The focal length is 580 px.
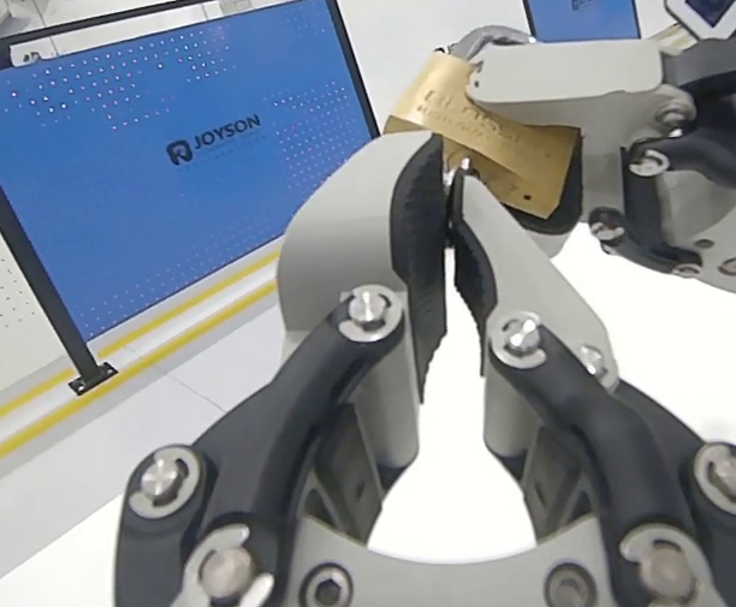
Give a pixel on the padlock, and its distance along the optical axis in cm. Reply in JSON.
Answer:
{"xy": [479, 128], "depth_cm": 13.2}

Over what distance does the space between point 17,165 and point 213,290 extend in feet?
2.549

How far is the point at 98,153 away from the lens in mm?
2022

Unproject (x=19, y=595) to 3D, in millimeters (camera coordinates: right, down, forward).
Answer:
(-232, 194, 453)

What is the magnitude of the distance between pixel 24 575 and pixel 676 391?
47.1cm

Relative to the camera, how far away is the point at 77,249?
6.718 ft

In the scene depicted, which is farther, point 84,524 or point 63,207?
point 63,207

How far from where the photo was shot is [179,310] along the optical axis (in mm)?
2300

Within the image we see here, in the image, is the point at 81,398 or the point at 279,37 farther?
the point at 279,37

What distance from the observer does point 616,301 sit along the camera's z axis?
487 mm

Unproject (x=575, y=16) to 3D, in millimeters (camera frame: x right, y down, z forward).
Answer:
(1386, -1935, 3491)

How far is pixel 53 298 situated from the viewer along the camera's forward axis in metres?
2.034

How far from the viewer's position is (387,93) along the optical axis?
2.730 metres

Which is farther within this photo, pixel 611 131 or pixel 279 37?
pixel 279 37

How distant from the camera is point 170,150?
216.0cm

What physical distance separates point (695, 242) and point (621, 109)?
51 millimetres

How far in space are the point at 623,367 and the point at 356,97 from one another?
94.94 inches

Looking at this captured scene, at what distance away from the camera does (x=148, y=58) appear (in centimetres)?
205.4
